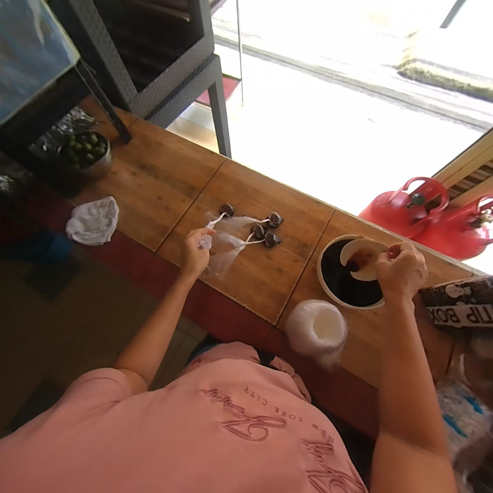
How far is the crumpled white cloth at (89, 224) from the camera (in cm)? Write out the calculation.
Edges: (66, 222), (117, 222)
Real size ≈ 15.8 cm
Size in the image = 117 − 66 = 51 px
Focal length ≈ 210 px
Distance = focal length × real size ÷ size in the image = 210 × 15.8 ÷ 51 = 65.1 cm
